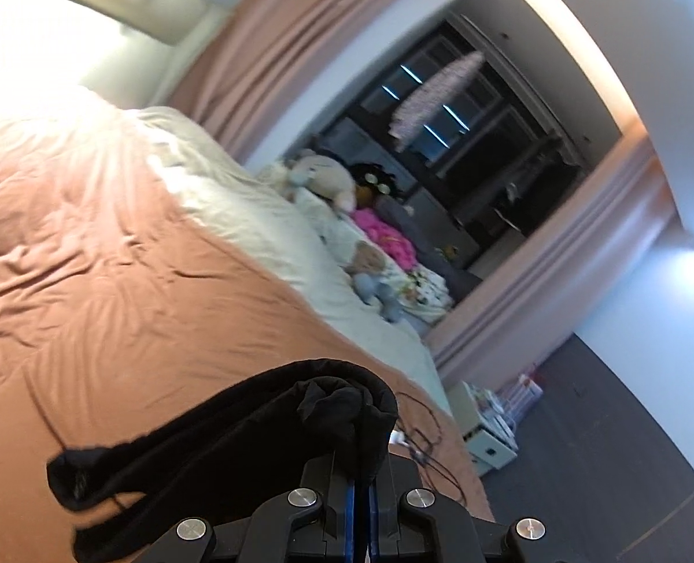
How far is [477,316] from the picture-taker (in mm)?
1723

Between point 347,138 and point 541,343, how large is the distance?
1788mm

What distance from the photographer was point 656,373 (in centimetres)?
128.8

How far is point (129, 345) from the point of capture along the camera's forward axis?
50.1 cm

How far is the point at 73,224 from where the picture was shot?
0.544 metres

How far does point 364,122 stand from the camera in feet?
7.437

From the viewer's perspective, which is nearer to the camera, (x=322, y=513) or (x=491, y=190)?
(x=322, y=513)

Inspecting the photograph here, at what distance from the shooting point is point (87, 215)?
0.595m

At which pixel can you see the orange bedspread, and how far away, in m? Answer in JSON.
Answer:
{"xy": [83, 280], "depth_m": 0.507}

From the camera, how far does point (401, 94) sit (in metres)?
2.250

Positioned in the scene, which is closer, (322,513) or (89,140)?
(322,513)

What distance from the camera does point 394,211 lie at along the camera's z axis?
6.271 feet

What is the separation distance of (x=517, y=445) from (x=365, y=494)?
2099 millimetres

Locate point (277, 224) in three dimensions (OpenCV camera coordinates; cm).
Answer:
(-23.7, -20.1, 122.0)

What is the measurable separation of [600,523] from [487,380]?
3.404ft

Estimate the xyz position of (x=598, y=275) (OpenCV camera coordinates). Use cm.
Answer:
(139.4, -8.7, 165.5)

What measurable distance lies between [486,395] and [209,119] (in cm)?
190.6

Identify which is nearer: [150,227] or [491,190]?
[150,227]
